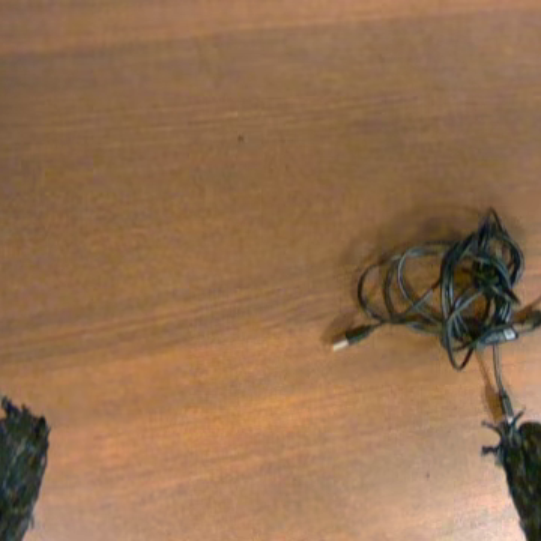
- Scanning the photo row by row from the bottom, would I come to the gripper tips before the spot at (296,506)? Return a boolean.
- False
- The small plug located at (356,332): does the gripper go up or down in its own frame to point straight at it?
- Down
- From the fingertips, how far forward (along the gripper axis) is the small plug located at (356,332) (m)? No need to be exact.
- 0.26 meters
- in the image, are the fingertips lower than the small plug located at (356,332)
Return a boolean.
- True
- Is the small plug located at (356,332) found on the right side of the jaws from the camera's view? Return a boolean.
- True
